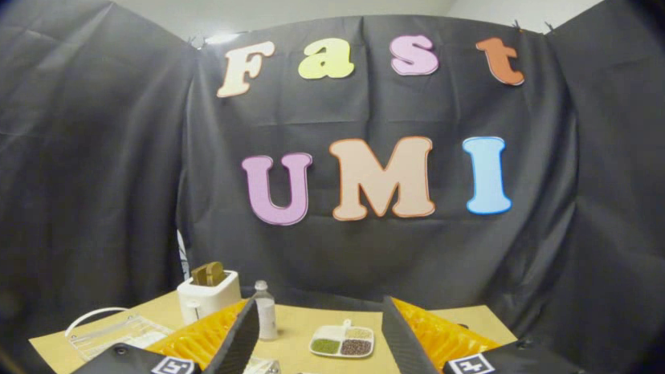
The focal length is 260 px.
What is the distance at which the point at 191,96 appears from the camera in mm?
1093

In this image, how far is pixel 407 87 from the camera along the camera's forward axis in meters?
0.878

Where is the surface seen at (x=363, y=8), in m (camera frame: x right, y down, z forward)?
(0.185, -1.197, 1.176)

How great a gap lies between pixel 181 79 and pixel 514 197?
1545 millimetres

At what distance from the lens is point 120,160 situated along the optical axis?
761 millimetres

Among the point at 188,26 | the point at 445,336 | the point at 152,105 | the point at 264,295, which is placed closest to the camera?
the point at 445,336

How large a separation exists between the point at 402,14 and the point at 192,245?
1.539 meters

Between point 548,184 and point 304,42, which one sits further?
point 304,42

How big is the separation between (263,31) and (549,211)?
1536mm

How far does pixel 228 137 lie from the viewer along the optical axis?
1043 millimetres

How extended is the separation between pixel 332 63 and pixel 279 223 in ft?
2.500

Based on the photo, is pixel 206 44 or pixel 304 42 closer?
pixel 304 42

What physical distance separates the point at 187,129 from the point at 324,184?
73.5 cm

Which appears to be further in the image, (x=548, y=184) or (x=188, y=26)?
(x=188, y=26)

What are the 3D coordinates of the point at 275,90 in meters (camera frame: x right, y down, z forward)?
(-0.236, -0.466, 1.012)

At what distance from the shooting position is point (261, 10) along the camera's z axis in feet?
3.966

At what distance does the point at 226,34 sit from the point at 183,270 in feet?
4.861

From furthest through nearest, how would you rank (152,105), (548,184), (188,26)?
(188,26), (152,105), (548,184)

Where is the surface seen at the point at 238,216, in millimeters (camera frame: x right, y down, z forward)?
(-374, 131, 991)

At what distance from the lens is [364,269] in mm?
851

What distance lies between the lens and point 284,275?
928 mm

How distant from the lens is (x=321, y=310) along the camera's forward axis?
2.407ft

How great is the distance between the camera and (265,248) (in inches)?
37.62
